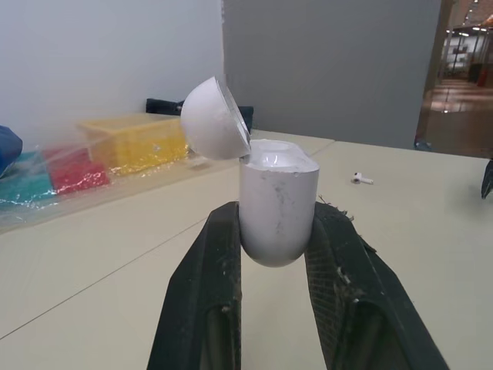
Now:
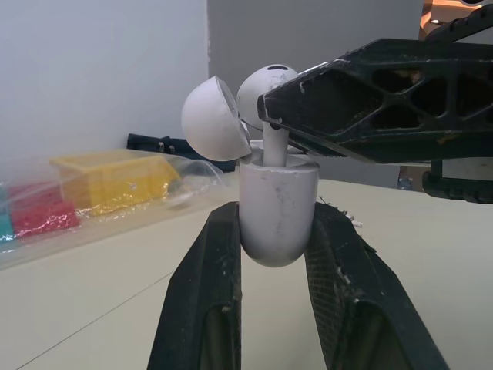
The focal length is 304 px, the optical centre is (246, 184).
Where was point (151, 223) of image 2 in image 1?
[176, 181]
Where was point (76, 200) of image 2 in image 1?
[107, 160]
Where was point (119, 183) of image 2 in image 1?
[143, 144]
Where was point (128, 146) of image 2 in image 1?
[147, 110]
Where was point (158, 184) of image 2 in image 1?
[179, 145]
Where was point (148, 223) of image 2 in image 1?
[173, 180]
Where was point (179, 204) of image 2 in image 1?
[200, 164]
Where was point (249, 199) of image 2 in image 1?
moved
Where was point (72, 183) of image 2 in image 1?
[102, 144]
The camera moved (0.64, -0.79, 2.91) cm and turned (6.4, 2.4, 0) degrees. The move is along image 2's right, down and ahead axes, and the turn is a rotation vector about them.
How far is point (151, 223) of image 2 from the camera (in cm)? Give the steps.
In image 1: (176, 181)
Lens distortion: small
With the camera's turn undone = (176, 181) rotated by (-6.4, -2.4, 0) degrees = (162, 215)
Disparity in x = 162 - 151 = 11 px
Pixels from centre = 162 - 246 = -84 px
Depth = (focal length * move right - pixels from centre * move ahead) / disparity = (304 * 0.64 - (-84) * 2.91) / 11 = (194.56 - (-244.44)) / 11 = 439 / 11 = 39.9 cm
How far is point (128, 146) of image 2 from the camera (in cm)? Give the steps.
In image 1: (147, 110)
Lens distortion: small
With the camera's turn undone = (147, 110) rotated by (-6.4, -2.4, 0) degrees = (135, 144)
Disparity in x = 135 - 128 = 7 px, too small to triangulate
Depth by eye ≈ 68.3 cm
